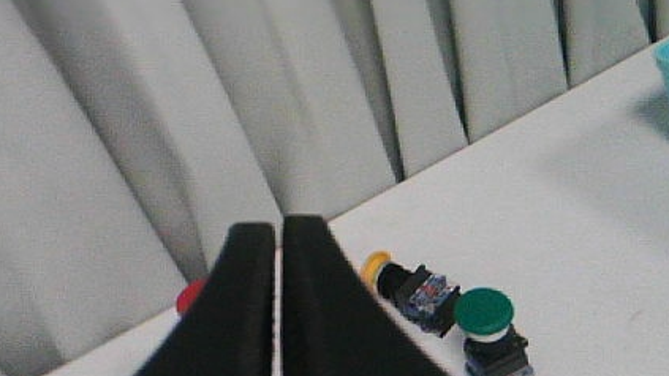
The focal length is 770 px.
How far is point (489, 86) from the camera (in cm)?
76.0
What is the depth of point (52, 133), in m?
0.60
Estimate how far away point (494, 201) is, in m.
0.69
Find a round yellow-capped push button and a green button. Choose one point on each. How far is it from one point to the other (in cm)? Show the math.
Round yellow-capped push button: pixel (372, 266), depth ≈ 62.5 cm
Green button: pixel (484, 310), depth ≈ 49.8 cm
Difference in the image plane ≈ 6.0 cm
Depth difference = 62.5 − 49.8 = 12.7 cm
Straight-line distance = √(difference in the image plane² + depth difference²) = √(6.0² + 12.7²) = 14.0 cm
